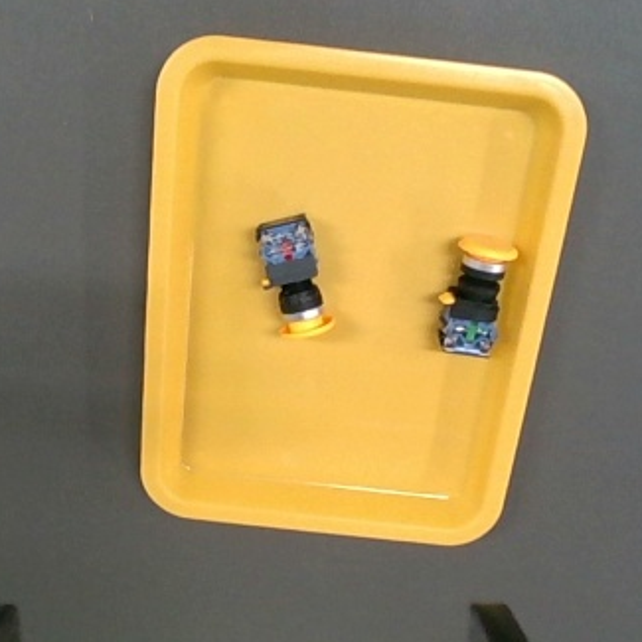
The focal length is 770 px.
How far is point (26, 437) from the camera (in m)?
0.58
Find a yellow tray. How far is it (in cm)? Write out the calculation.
Location: (360, 429)
Endpoints: (323, 531), (377, 54)
Apparent size = √((377 − 323)² + (531 − 54)²) = 480 px
Real size ≈ 33.3 cm
Depth = focal length × real size ÷ apparent size = 770 × 33.3 ÷ 480 = 53.4 cm
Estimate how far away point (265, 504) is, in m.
0.58
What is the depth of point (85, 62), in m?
0.49
